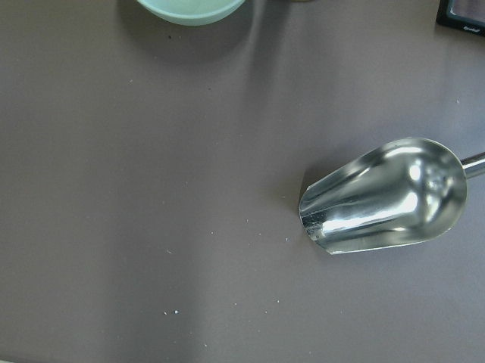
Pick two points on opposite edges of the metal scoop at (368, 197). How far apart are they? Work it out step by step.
True span ≈ 15.2 cm
Edge pixels: (299, 208), (467, 182)
Span in pixels = √((467 - 299)² + (208 - 182)²) = 170 px
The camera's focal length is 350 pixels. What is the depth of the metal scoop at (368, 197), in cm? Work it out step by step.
Distance = focal length · true span / span in pixels = 350 · 15.2 / 170 = 31.3 cm
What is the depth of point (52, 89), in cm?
34.6
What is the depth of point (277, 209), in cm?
35.2
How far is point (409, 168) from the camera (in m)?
0.32
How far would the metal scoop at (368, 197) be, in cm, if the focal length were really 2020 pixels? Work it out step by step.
Distance = focal length · true span / span in pixels = 2020 · 15.2 / 170 = 180.6 cm
